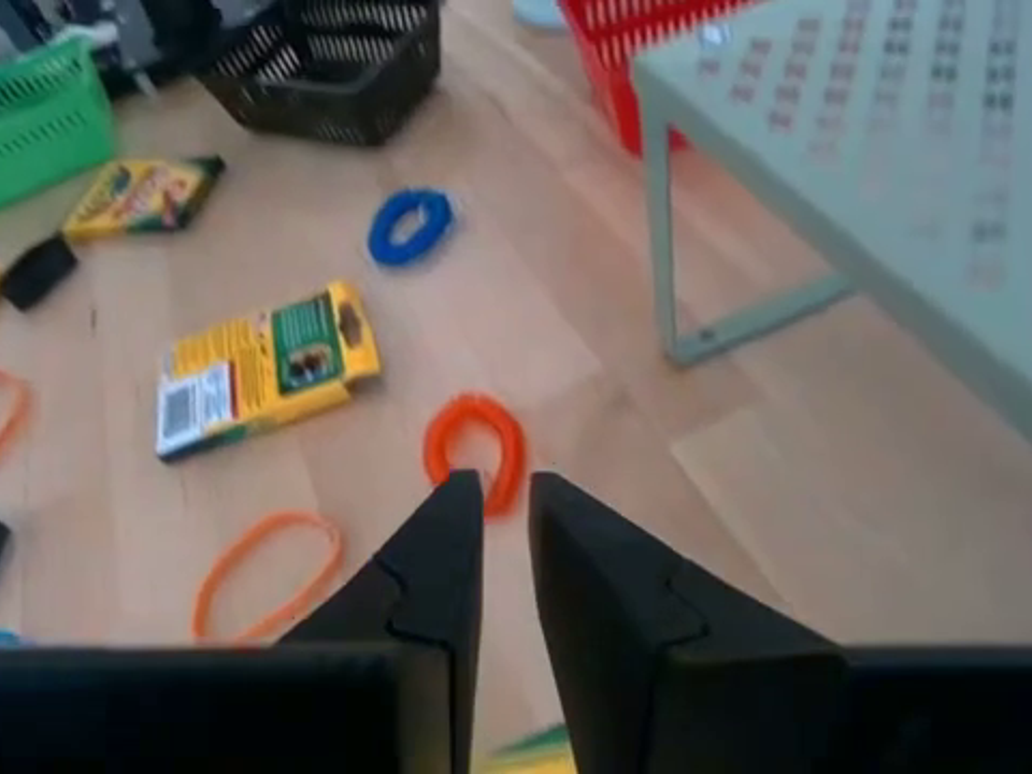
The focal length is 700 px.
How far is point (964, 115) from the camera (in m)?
0.16
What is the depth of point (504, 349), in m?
0.33
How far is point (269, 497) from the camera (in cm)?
31.2
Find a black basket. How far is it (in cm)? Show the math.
Location: (325, 61)
Opposite edges: (192, 73), (439, 73)
Apparent size = 439 - 192 = 247 px
True size ≈ 17.1 cm
Depth = focal length * true size / apparent size = 700 * 17.1 / 247 = 48.5 cm
